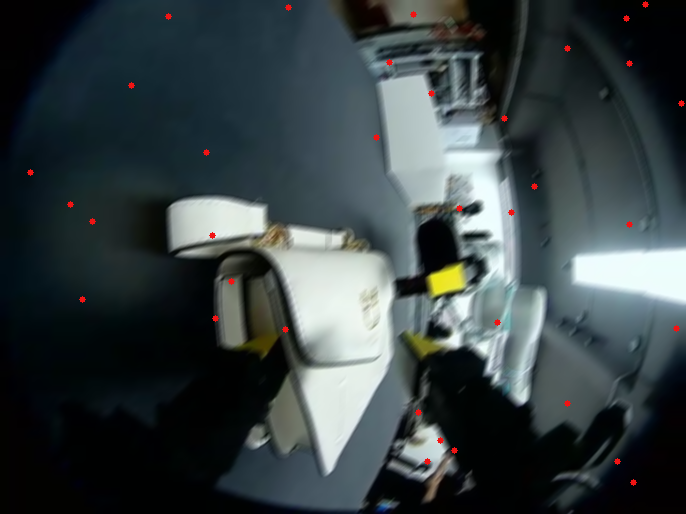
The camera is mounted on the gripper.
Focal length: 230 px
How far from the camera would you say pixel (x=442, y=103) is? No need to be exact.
121 in
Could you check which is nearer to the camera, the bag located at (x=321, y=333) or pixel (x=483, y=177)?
The bag located at (x=321, y=333)
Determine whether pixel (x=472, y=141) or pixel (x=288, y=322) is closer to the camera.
Pixel (x=288, y=322)
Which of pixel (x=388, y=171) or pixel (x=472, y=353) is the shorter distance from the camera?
Pixel (x=472, y=353)
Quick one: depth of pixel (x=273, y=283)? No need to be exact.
4 in
